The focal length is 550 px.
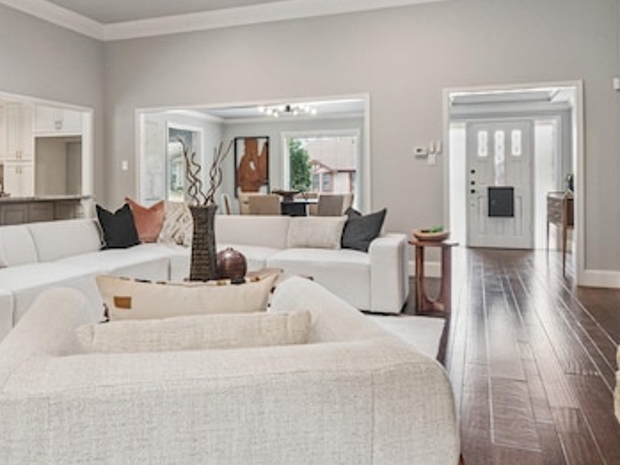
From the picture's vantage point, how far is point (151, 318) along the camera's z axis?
4.18 ft

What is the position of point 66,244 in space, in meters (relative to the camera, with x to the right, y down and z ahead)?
(-2.06, 0.10, 4.46)

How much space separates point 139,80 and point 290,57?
6.55ft

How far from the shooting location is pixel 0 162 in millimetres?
7802

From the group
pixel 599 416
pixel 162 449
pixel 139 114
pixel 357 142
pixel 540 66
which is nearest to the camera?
pixel 162 449

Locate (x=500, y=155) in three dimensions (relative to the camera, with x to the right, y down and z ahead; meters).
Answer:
(3.02, -1.27, 9.18)

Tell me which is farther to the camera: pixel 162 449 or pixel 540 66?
pixel 540 66

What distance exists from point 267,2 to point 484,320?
4.05 meters

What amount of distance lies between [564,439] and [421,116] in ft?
13.1

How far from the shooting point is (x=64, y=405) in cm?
80

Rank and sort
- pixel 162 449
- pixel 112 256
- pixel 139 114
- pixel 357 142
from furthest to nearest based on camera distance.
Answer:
pixel 357 142 > pixel 139 114 > pixel 112 256 > pixel 162 449

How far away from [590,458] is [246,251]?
312cm

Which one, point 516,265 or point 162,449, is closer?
point 162,449

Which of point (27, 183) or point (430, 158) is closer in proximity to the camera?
point (430, 158)

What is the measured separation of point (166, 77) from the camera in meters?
6.54

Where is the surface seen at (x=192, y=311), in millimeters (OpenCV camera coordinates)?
(-278, 184, 1281)

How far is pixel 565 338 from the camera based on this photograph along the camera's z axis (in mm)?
3813

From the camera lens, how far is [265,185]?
1107 centimetres

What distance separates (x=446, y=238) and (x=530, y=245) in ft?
16.6

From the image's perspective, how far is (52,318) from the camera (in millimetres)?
1168

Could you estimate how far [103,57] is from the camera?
22.2 feet

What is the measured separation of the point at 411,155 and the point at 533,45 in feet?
5.06

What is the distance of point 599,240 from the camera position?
18.2 ft
